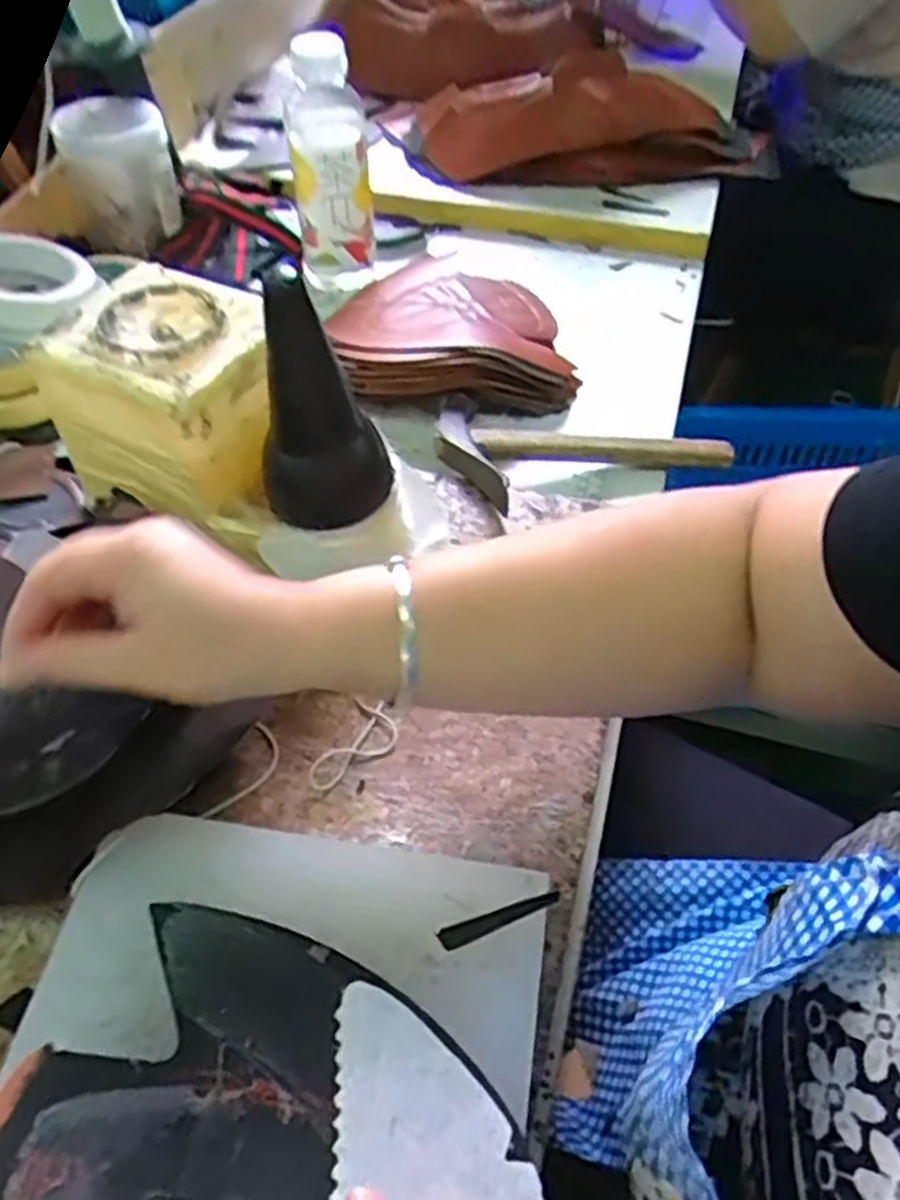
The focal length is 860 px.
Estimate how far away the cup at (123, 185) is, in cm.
73.6
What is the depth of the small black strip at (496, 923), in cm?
35.1
